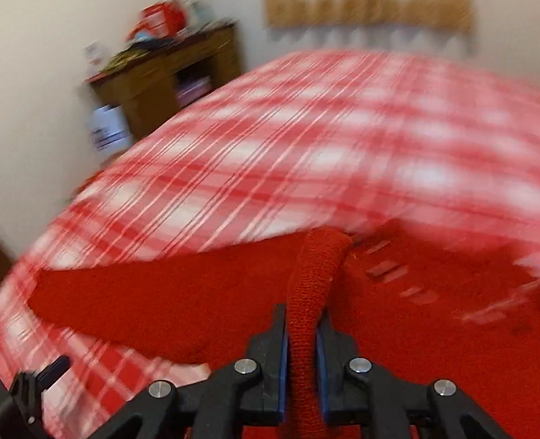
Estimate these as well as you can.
viewer distance to the point at 107,133 (cm): 170.0
the point at 127,96 observed depth (cm): 145.5
depth to the point at 492,403 (cm): 13.1
the point at 114,75 rearward offset from the point at 416,150 (cm): 97.4
